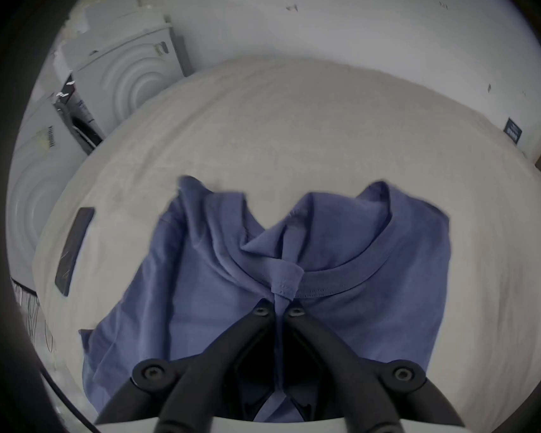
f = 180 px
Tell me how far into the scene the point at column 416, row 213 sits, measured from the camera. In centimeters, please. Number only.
12.5
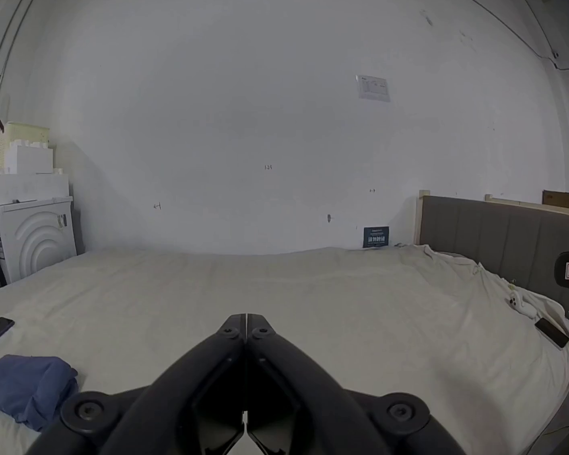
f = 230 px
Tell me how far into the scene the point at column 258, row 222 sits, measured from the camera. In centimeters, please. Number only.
124.1
